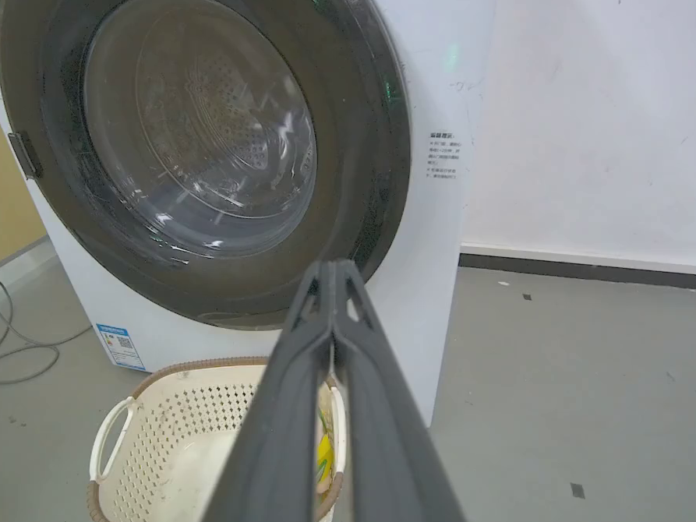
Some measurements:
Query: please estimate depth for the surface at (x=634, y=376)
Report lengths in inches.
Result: The camera is 29 in from the surface at (x=634, y=376).
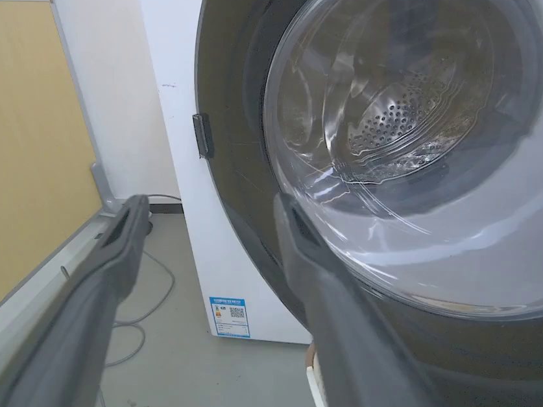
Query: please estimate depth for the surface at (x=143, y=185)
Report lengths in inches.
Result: The camera is 44 in from the surface at (x=143, y=185).
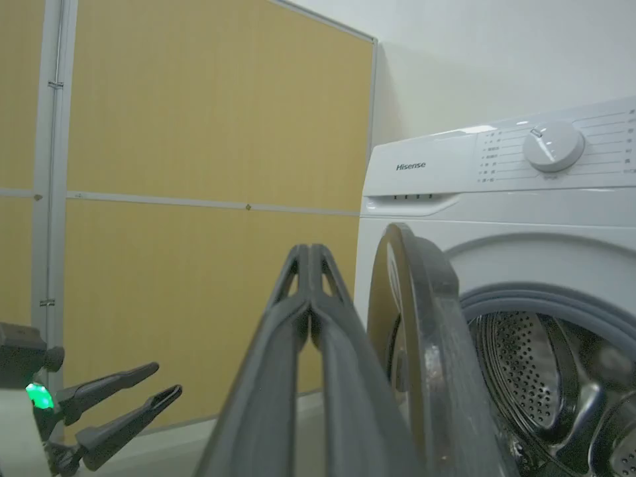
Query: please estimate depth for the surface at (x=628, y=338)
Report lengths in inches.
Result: The camera is 13 in from the surface at (x=628, y=338).
